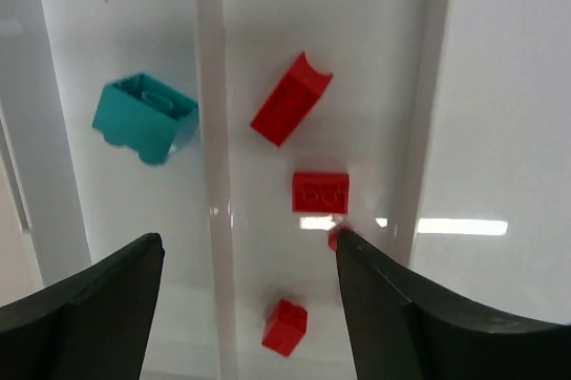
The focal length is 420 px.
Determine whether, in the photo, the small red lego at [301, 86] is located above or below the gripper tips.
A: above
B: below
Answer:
A: above
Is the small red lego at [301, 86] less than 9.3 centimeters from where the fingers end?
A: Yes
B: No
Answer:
A: Yes
